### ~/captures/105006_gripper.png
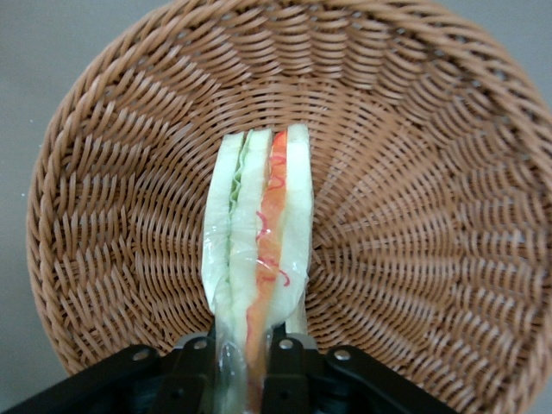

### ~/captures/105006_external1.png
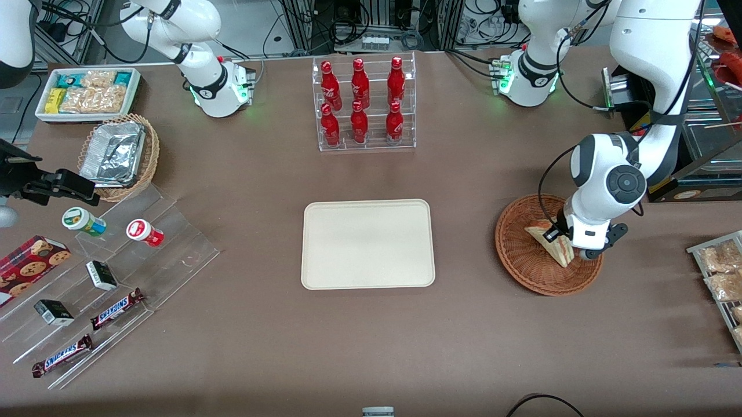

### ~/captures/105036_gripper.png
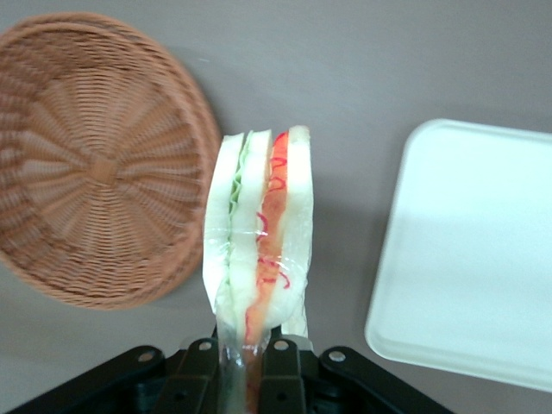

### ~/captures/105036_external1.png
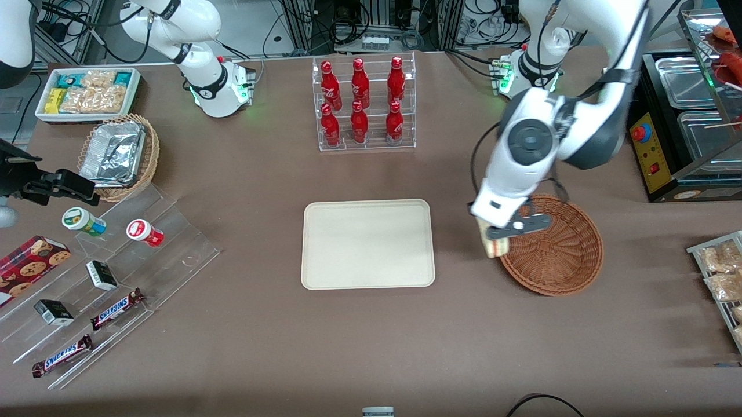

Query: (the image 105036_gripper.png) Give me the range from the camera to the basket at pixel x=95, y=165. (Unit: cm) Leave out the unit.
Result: 37
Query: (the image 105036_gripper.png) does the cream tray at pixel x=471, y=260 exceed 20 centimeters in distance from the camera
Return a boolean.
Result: true
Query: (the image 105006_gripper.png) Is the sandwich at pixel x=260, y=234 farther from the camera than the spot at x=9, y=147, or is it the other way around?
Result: spot at x=9, y=147
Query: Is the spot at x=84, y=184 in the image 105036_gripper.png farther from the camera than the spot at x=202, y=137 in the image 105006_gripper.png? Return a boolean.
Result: true
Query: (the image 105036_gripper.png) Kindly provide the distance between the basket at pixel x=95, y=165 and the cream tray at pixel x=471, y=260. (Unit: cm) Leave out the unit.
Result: 42
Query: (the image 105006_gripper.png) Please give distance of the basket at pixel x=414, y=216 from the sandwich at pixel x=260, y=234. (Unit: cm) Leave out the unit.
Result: 11
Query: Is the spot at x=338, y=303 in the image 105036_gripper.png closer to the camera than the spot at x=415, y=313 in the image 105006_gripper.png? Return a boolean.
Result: false
